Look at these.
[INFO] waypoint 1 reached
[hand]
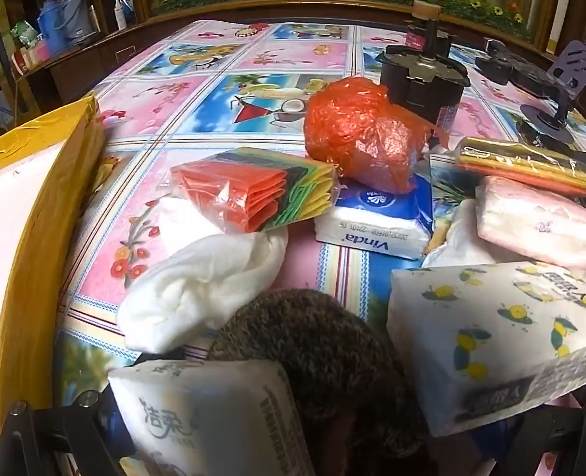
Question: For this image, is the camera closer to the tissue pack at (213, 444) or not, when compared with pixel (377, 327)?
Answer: Yes.

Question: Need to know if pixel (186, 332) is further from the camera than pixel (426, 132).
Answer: No.

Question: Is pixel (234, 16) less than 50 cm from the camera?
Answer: No.

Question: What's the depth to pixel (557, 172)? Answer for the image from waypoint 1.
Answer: 10.5 cm.

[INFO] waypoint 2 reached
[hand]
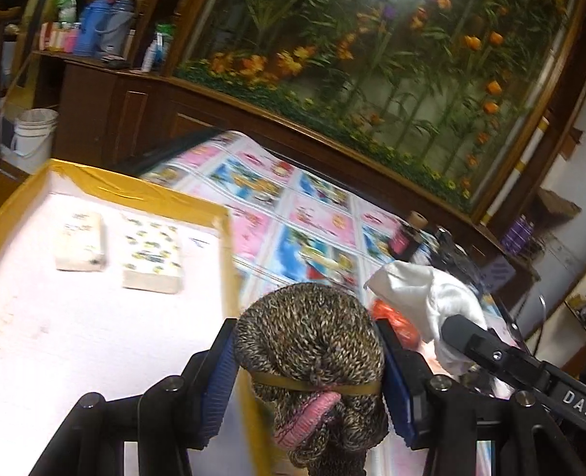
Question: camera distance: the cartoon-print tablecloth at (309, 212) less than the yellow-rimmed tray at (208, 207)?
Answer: No.

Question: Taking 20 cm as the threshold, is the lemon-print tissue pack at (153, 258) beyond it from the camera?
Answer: Yes.

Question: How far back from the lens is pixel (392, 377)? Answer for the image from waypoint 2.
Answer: 8.0 cm.

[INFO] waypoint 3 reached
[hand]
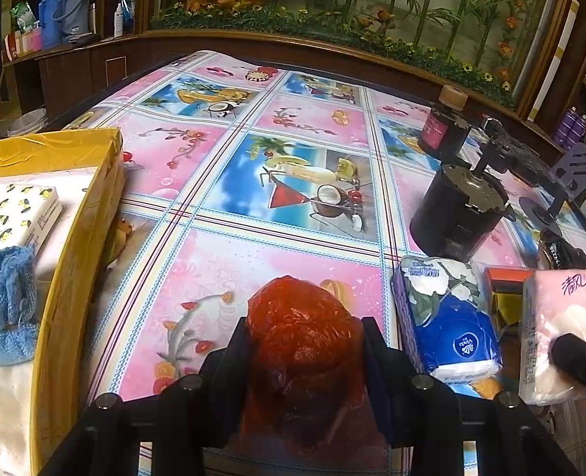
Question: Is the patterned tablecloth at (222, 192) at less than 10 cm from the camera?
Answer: No.

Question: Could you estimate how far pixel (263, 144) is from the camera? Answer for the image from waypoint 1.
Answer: 19.8 cm.

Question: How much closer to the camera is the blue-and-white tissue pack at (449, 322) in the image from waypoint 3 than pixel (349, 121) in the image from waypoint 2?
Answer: 122.4 cm.

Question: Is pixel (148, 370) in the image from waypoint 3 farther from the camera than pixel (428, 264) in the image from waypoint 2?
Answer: No.

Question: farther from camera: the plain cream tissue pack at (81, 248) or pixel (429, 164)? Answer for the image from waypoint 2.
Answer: Pixel (429, 164).

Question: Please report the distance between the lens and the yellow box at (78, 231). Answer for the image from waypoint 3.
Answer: 11.9 cm.

